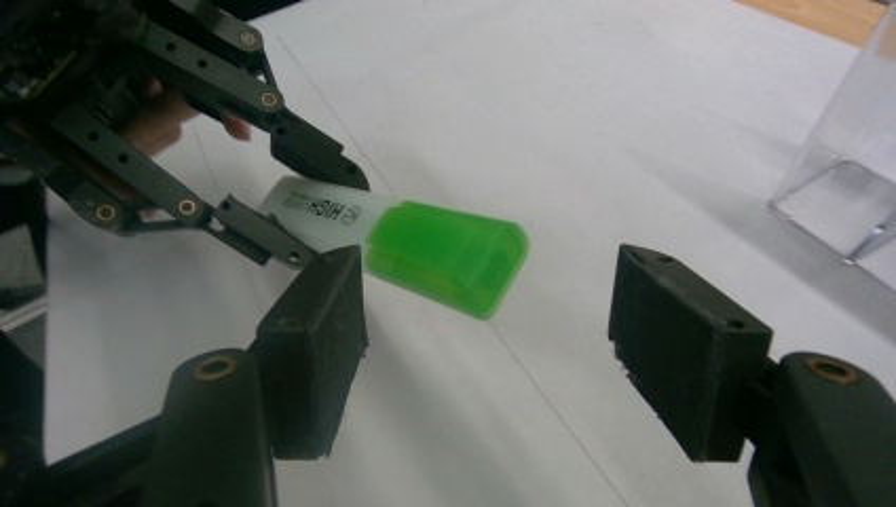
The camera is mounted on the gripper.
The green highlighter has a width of 2.3 centimetres.
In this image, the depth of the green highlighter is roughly 11.6 centimetres.
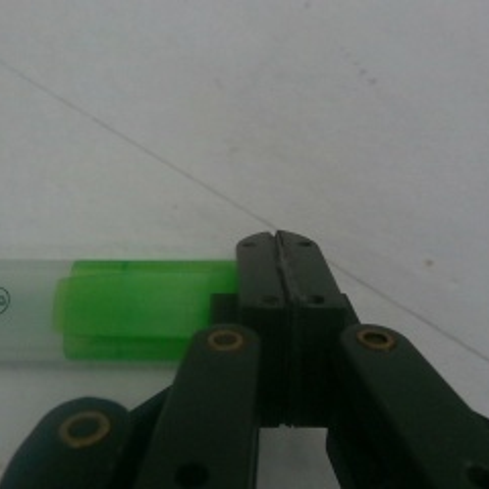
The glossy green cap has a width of 2.0 centimetres.
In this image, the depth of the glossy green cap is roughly 8.8 centimetres.
